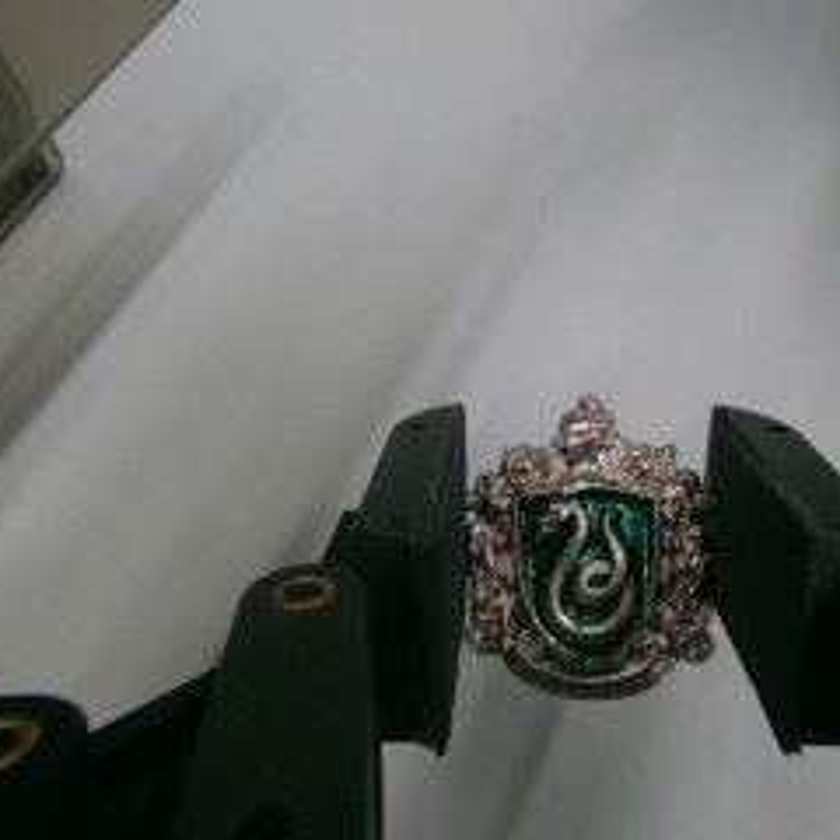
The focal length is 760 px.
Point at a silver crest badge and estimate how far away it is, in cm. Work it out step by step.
Location: (589, 610)
Opposite edges: (470, 547), (705, 547)
Apparent size = 705 - 470 = 235 px
True size ≈ 2.7 cm
Depth = focal length * true size / apparent size = 760 * 2.7 / 235 = 8.7 cm
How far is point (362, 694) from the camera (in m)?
0.056
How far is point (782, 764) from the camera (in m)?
0.133
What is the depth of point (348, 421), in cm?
15.4
